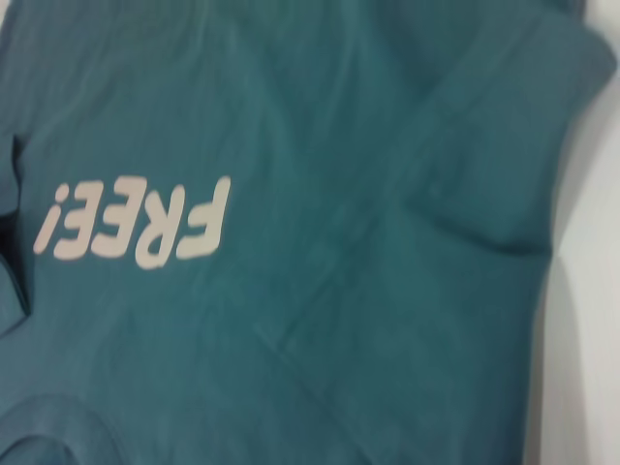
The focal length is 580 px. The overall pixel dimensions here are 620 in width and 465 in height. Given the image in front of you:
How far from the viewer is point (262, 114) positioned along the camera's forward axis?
13.40 inches

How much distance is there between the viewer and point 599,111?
0.239 m

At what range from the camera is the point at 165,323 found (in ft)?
1.077

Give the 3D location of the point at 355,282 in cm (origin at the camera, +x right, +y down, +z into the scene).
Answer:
(1.8, 2.2, 27.1)

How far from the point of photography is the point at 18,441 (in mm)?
361

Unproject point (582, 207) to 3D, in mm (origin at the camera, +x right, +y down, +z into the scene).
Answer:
(104, -11, 231)

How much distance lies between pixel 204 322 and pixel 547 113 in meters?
0.195

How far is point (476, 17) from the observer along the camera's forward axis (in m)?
0.282

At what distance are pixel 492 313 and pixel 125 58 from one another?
0.334 metres

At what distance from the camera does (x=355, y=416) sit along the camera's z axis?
250mm

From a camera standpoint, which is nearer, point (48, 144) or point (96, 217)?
point (96, 217)

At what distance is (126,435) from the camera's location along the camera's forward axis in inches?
12.43

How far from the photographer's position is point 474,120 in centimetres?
26.4

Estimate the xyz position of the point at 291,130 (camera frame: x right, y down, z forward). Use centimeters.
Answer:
(-1.4, -5.8, 32.4)

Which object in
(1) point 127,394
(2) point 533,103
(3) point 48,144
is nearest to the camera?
(2) point 533,103

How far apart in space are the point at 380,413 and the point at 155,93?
27.0 cm

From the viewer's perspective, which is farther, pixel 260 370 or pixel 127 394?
pixel 127 394

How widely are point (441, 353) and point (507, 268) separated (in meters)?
0.043

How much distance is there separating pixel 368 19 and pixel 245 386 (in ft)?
0.664

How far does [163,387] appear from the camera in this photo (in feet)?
1.029

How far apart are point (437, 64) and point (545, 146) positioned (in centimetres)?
7.2

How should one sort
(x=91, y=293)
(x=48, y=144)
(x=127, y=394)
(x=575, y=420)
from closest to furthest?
1. (x=575, y=420)
2. (x=127, y=394)
3. (x=91, y=293)
4. (x=48, y=144)

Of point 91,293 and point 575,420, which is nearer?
point 575,420
